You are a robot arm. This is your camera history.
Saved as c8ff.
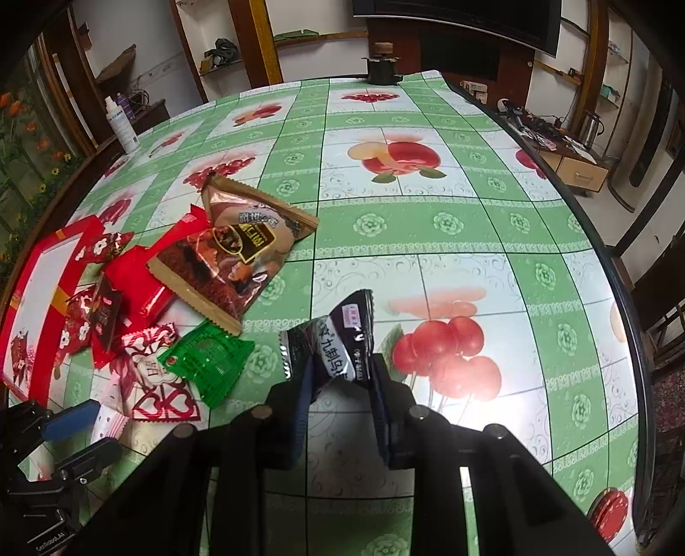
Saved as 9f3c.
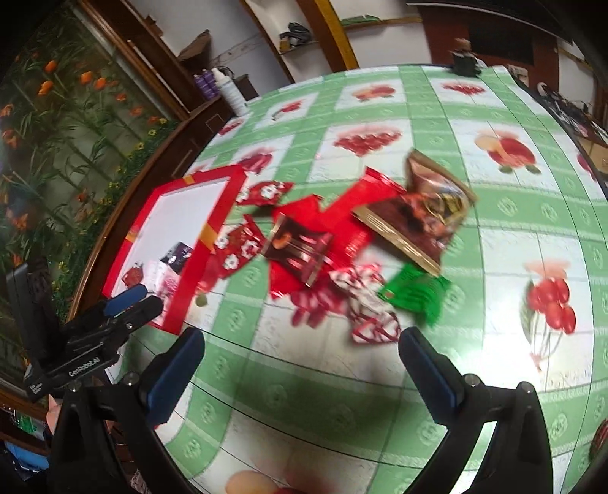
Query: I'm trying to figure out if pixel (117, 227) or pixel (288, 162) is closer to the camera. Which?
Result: pixel (288, 162)
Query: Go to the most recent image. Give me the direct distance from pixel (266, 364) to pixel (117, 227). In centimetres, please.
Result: 107.0 cm
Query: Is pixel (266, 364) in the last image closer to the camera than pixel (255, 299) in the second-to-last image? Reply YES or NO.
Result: NO
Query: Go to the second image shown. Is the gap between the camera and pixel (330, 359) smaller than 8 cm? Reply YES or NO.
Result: NO
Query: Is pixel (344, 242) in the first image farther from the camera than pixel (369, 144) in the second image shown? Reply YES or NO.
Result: NO
